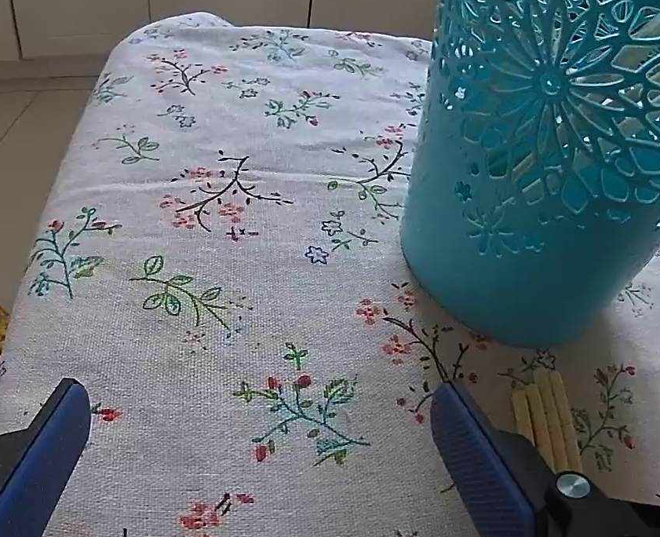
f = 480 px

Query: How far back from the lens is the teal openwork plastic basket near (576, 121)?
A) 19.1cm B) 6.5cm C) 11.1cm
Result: C)
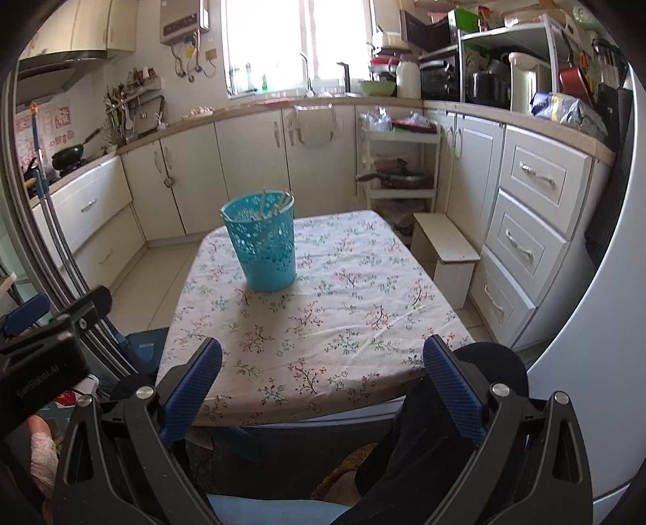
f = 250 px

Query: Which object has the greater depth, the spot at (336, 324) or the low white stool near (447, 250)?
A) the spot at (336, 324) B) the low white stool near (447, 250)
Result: B)
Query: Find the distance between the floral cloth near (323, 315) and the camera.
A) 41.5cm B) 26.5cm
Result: A)
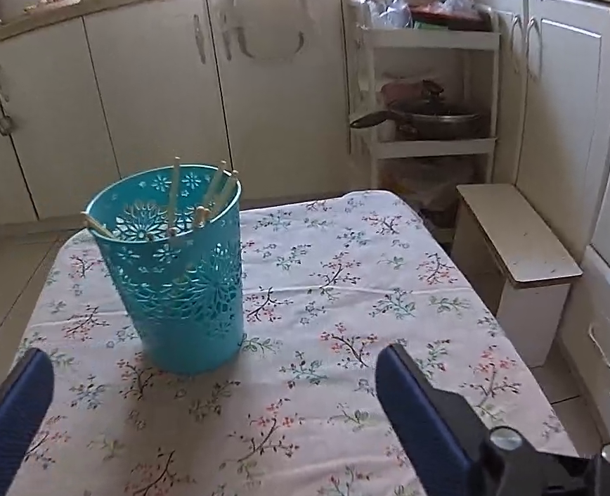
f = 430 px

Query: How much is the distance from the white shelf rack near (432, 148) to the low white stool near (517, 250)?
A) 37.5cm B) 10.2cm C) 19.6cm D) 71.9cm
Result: A)
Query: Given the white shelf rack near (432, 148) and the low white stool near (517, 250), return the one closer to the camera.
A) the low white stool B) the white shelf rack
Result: A)
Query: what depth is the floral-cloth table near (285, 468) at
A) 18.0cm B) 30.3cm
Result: B)
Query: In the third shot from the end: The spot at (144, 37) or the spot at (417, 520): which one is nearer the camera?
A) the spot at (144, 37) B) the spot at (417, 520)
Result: B)
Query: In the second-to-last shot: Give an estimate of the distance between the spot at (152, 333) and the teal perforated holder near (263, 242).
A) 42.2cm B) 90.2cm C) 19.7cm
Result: B)
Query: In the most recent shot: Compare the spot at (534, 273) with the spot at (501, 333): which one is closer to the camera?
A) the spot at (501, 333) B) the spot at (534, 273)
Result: A)
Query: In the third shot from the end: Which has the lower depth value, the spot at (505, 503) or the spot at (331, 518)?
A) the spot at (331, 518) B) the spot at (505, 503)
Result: B)
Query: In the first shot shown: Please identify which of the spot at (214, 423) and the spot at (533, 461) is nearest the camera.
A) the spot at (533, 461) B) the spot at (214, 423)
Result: A)
